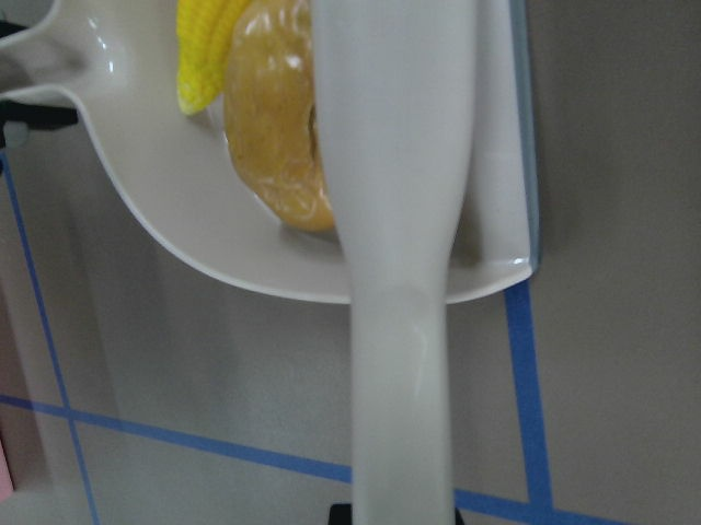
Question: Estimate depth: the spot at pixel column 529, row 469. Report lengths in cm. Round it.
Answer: 21cm

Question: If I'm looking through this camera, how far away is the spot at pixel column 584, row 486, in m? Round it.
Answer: 0.20m

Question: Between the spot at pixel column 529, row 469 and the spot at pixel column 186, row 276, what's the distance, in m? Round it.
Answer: 0.22m

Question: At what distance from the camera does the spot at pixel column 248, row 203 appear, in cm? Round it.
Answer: 24cm

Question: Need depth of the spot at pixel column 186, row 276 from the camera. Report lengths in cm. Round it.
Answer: 31cm

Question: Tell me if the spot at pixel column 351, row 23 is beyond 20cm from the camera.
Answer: nope

